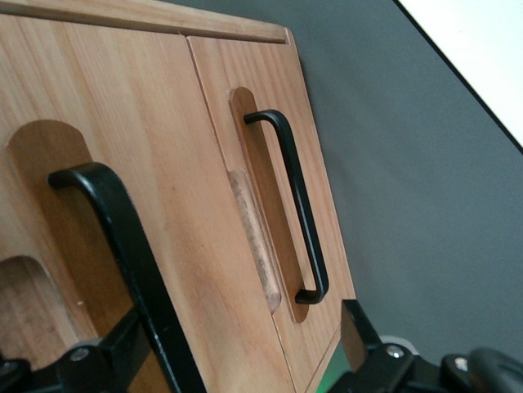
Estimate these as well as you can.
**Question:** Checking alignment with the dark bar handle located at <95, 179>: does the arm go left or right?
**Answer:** left

